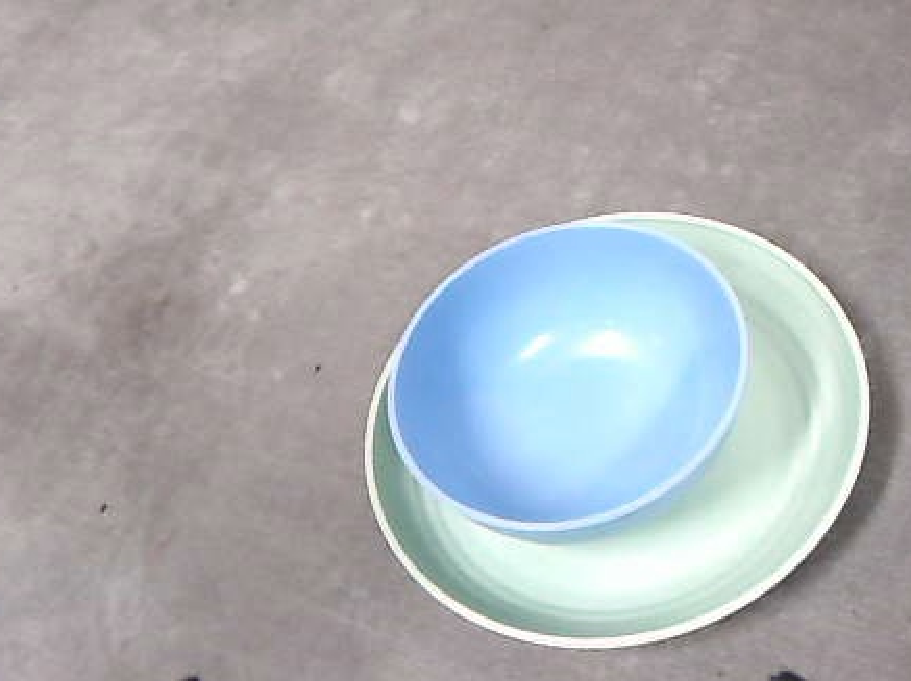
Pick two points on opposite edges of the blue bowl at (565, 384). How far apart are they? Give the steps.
Actual size ≈ 13.7 cm
Edges: (403, 459), (733, 294)
Apparent size = √((733 - 403)² + (459 - 294)²) = 369 px
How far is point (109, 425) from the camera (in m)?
0.478
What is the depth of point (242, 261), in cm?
50.9
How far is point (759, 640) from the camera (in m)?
0.341
